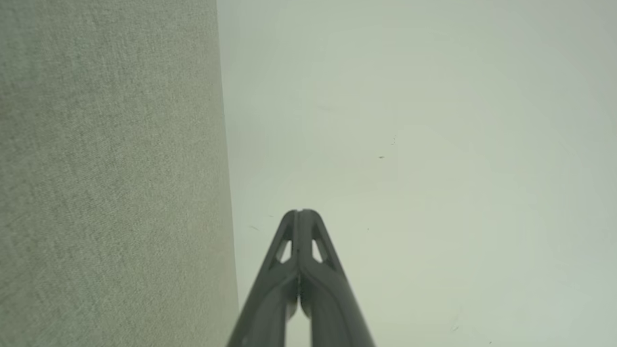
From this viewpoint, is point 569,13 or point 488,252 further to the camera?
point 488,252

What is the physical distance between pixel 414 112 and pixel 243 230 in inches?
15.56

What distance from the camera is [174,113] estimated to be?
0.224m

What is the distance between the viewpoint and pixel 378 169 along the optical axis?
1.935ft

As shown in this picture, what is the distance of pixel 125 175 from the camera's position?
175 millimetres

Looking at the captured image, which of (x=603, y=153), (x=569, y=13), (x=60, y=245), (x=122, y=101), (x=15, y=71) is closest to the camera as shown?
(x=15, y=71)

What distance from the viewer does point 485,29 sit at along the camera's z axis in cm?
46.8

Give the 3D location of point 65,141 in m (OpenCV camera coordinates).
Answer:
(-0.104, -0.014, 0.134)

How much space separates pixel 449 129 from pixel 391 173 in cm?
11.8

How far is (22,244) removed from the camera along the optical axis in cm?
11.9

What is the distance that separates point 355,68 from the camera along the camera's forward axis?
526mm

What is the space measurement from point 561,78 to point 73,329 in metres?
0.612

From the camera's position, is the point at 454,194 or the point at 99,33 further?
the point at 454,194

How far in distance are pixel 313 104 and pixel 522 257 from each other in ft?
1.537

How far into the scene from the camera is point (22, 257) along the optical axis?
4.68 inches

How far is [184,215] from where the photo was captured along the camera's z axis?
0.252 metres

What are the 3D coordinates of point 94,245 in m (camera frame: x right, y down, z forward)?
(-0.107, 0.036, 0.156)

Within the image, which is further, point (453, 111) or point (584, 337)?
point (584, 337)

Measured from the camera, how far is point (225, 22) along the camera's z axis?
49.9cm

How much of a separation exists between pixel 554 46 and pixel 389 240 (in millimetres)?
394

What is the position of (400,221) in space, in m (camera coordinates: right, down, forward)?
(0.168, 0.090, 0.614)

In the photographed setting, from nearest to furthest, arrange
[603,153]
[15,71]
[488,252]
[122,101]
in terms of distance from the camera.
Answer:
[15,71]
[122,101]
[603,153]
[488,252]

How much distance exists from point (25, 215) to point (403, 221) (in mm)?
573
